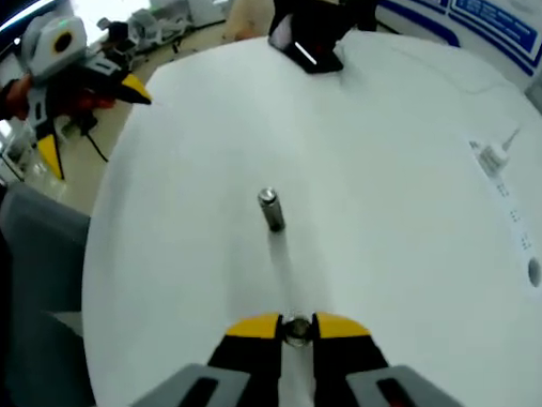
<question>i need the depth for the spot at (177, 150)
Give it in cm.</question>
<answer>28.8 cm</answer>
<question>How far do you reckon the spot at (459, 156) is from the spot at (163, 77)? Give it in cm.</question>
<answer>61.8 cm</answer>
<question>From the camera's point of view, is the spot at (489, 256) or the spot at (459, 156) farther away?</question>
<answer>the spot at (459, 156)</answer>
<question>Nearer to camera: the spot at (378, 246), or the spot at (279, 122)?</question>
<answer>the spot at (378, 246)</answer>
<question>Find the distance between the spot at (446, 299) and the camera. Give it in cm.</question>
<answer>14.8 cm</answer>
<question>Less than 30 cm between the lens and the spot at (163, 77)?</question>
<answer>no</answer>
<question>how far apart the spot at (378, 246) and the spot at (446, 299)
Give it in cm.</question>
<answer>8.9 cm</answer>
<question>How distant is the spot at (279, 122) from the spot at (489, 256)? Give it in cm.</question>
<answer>31.0 cm</answer>
